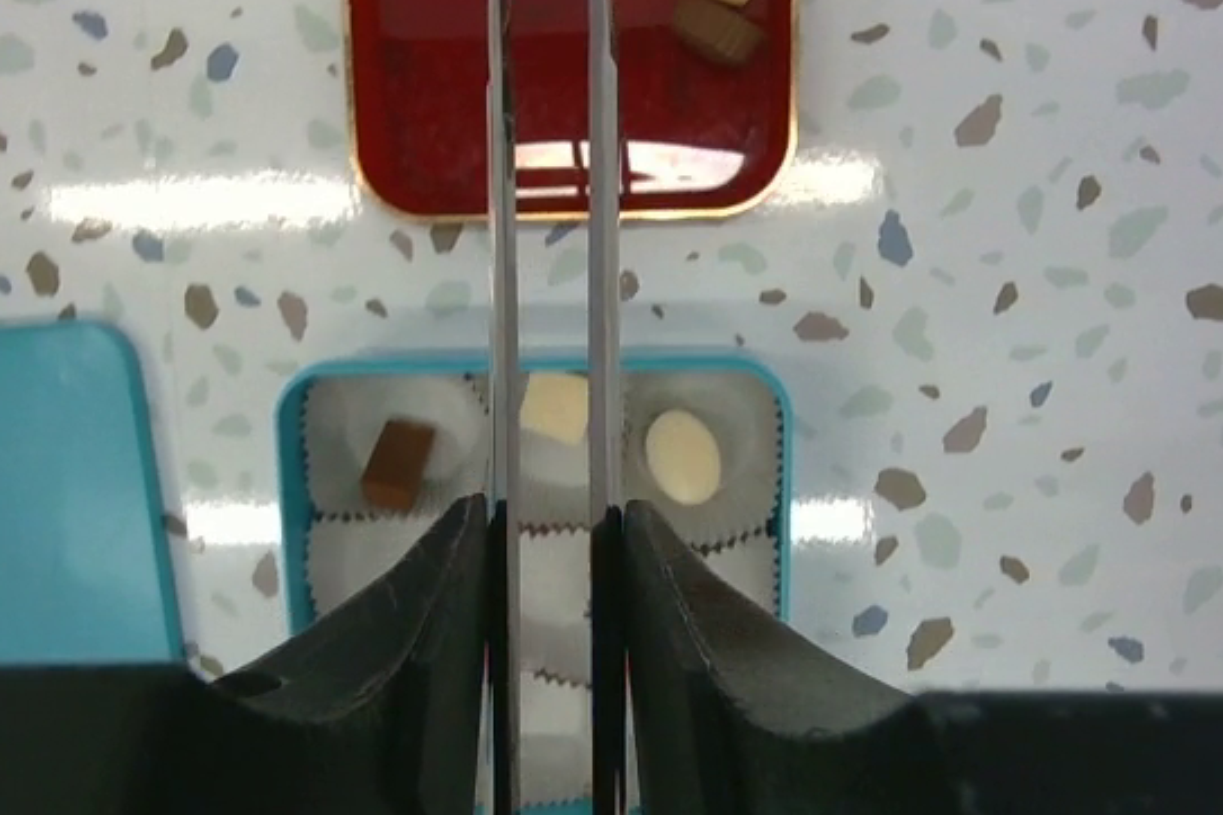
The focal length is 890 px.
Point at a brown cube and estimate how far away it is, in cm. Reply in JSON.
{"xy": [395, 469], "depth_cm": 34.3}
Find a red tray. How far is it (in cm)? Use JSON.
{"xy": [710, 129], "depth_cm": 34.2}
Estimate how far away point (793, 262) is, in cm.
34.9
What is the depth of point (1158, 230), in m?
0.336
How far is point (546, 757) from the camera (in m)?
0.386
